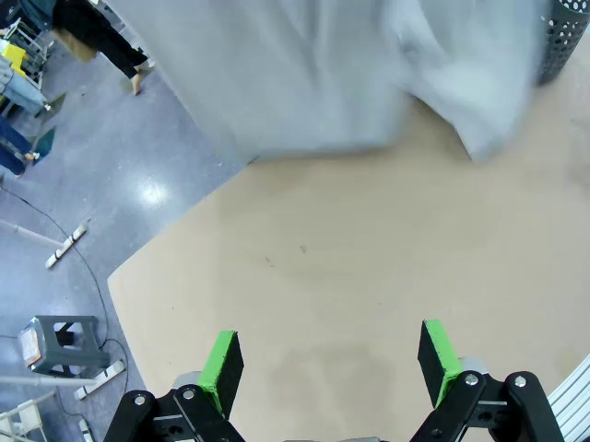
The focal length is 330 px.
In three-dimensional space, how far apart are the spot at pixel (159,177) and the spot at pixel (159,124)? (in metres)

approx. 0.40 m

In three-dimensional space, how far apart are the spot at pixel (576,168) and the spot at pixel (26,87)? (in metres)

approx. 3.79 m

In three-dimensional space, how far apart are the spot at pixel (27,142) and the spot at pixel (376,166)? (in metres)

approx. 3.20 m

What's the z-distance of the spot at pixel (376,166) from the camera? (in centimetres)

approx. 51 cm

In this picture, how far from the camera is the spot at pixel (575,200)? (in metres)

approx. 0.39 m

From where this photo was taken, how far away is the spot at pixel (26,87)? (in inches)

approx. 89 in

